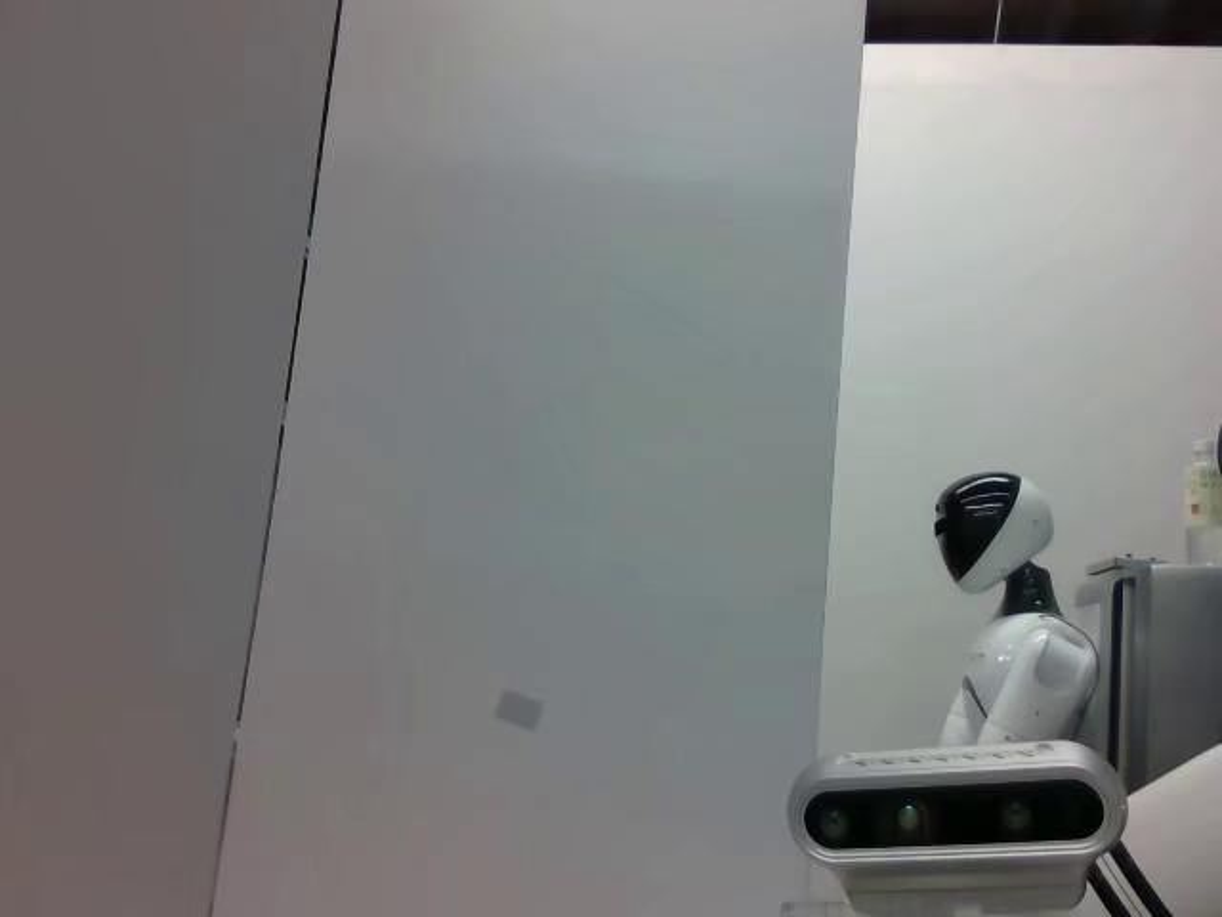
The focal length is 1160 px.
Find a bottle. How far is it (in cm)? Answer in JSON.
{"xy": [1203, 482], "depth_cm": 200.5}
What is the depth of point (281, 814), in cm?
81.3
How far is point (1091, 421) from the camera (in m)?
2.577
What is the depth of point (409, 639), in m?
0.819
